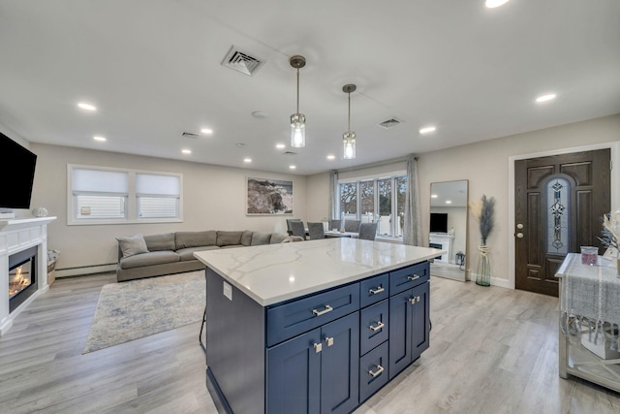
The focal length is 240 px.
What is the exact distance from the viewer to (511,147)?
3.92m

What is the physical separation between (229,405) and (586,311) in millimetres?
2518

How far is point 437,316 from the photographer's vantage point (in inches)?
115

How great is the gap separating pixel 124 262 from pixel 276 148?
350 cm

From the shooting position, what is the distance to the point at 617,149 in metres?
3.00

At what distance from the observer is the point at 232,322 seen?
1411 millimetres

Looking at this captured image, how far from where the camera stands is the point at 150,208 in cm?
547

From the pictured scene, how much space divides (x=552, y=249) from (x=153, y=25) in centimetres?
542

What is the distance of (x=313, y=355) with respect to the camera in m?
1.24

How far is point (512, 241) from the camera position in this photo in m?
3.90

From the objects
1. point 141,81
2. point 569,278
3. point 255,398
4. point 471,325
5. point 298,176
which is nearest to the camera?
point 255,398

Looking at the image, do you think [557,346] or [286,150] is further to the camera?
[286,150]

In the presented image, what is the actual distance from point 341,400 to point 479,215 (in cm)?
411

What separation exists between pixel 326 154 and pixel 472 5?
12.6 feet

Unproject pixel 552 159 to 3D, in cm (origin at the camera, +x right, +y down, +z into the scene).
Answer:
(362, -71, 351)

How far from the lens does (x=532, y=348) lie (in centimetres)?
227

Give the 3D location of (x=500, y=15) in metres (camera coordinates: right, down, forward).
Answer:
(1.21, -1.21, 1.49)

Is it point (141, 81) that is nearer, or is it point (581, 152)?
point (141, 81)

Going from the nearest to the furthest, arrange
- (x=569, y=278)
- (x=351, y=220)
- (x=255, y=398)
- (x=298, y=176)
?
1. (x=255, y=398)
2. (x=569, y=278)
3. (x=351, y=220)
4. (x=298, y=176)

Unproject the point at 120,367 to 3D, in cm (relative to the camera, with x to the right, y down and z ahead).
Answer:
(-161, 137, 201)

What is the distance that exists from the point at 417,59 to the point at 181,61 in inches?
76.5

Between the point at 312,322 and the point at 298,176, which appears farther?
the point at 298,176

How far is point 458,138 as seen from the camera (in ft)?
13.3
